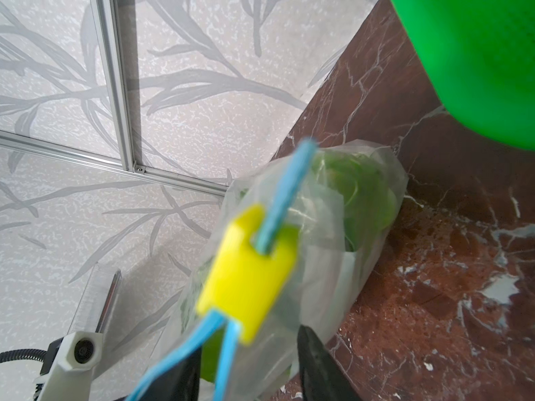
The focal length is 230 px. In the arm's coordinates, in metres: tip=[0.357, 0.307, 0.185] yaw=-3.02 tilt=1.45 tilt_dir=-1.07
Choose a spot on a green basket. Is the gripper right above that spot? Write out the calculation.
Green basket: at (484, 81)
Where the gripper would land: (527, 363)
Offset right in the picture: about 0.091 m (measured in the arm's xy plane; from this camera angle, the point appears left of the landing spot)
Offset up in the picture: about 0.085 m
Picture right, in the arm's axes = (cos(yaw), sin(yaw)) = (cos(-3.02), sin(-3.02)) = (-0.993, -0.121)
Picture up, in the arm's axes = (-sin(yaw), cos(yaw)) = (0.121, -0.993)
Move = offset right * picture right + offset up * picture up = 0.091 * (-0.993, -0.121) + 0.085 * (0.121, -0.993) = (-0.080, -0.095) m
Target = tip + move = (0.357, 0.307) + (-0.080, -0.095) = (0.277, 0.212) m
Distance to move = sqrt((-0.080)^2 + (-0.095)^2) = 0.124 m
Lined up (within 0.02 m)? 0.124 >= 0.02, so no
